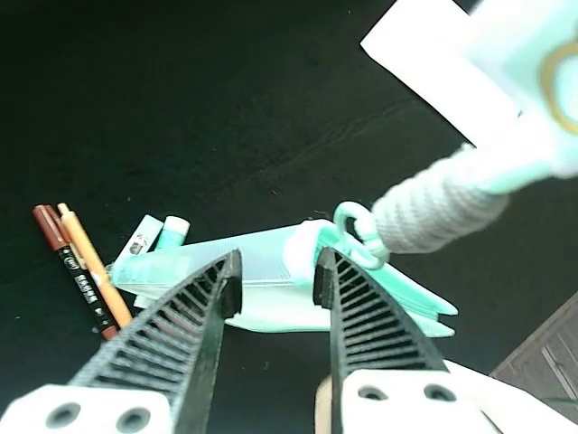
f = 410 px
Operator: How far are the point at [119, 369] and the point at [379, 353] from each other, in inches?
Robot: 2.2 in
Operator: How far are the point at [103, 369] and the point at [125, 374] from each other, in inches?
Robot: 0.2 in
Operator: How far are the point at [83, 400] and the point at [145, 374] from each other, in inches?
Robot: 0.6 in
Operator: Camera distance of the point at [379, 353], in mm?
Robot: 91 mm
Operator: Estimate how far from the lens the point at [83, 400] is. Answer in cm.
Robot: 7.2 cm
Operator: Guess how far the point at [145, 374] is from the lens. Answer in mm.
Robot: 86 mm
